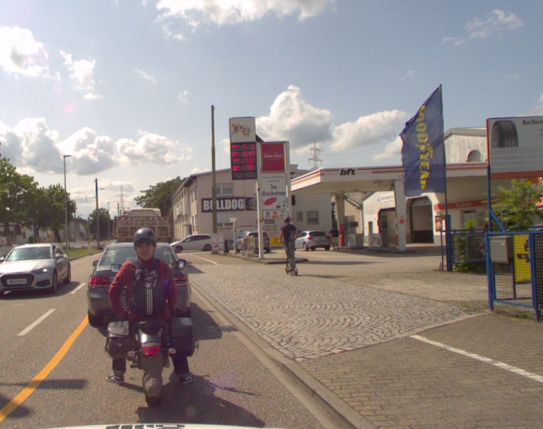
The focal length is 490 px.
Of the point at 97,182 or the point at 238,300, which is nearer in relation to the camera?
the point at 238,300

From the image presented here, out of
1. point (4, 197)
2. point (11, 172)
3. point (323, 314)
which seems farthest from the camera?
point (11, 172)

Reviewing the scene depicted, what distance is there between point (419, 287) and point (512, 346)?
6.40m

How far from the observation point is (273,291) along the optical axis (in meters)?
12.8

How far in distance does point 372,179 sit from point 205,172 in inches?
885

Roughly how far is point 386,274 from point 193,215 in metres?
39.8

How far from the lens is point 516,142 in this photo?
9650 millimetres

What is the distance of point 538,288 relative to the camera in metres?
8.57

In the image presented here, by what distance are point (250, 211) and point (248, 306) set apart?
40328 millimetres

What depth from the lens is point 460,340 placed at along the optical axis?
714 cm

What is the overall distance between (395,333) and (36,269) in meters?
9.98

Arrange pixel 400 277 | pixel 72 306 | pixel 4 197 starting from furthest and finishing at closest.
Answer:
1. pixel 4 197
2. pixel 400 277
3. pixel 72 306

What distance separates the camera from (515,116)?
9.68 metres

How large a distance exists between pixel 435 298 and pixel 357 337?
13.6ft

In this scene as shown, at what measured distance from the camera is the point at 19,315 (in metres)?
9.17

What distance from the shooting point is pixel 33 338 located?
696 centimetres

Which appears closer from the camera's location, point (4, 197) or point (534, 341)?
point (534, 341)

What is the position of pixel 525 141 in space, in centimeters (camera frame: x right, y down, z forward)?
(398, -116, 975)

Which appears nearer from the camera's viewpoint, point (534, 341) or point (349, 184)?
point (534, 341)

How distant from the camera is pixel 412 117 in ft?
61.0

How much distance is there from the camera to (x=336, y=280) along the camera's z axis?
1530cm

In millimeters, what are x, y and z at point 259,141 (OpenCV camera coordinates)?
(-940, -3739, 26532)

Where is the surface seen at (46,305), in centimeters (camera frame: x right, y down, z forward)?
(-533, 211, 1072)
